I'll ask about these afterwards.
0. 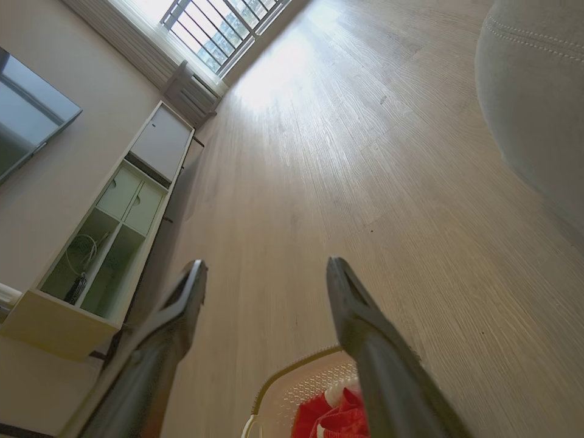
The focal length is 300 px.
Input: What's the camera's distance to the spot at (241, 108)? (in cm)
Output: 246 centimeters
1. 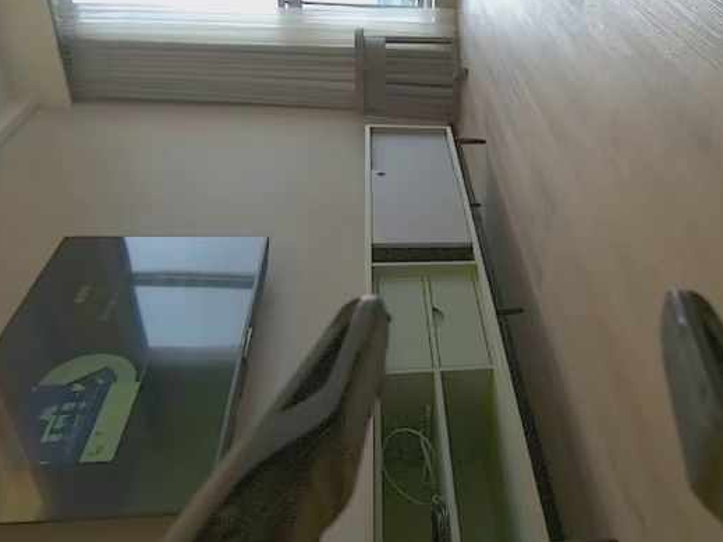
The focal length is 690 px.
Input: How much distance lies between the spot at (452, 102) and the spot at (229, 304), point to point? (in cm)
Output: 170 centimeters
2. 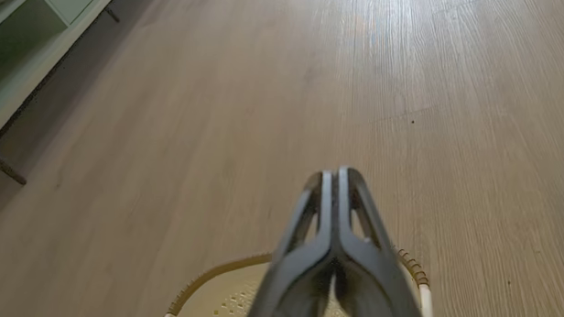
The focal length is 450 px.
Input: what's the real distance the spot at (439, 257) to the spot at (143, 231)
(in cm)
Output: 58 centimeters
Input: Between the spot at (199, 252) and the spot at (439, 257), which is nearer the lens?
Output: the spot at (439, 257)
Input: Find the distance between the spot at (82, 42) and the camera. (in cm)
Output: 200 centimeters
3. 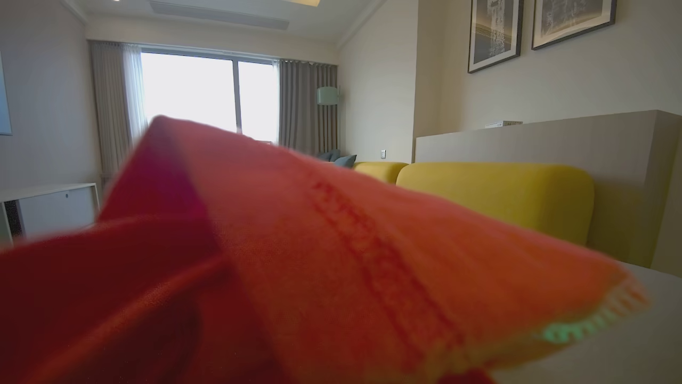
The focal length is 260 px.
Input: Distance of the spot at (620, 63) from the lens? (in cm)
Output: 117 centimeters
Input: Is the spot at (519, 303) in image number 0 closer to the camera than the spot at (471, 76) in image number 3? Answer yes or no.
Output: yes
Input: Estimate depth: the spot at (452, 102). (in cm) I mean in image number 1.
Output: 351 centimeters
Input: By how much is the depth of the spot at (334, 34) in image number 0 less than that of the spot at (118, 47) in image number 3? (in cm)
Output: 107 centimeters
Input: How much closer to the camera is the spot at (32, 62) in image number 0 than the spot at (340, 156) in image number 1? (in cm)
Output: 134 centimeters
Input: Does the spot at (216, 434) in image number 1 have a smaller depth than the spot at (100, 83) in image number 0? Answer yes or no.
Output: yes
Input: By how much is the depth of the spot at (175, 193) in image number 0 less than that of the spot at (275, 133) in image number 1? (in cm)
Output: 113 centimeters
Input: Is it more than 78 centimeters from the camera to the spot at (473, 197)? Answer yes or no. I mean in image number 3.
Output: yes
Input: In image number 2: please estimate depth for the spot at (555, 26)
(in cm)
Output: 73 centimeters
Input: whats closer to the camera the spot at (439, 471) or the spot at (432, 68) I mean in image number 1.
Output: the spot at (439, 471)
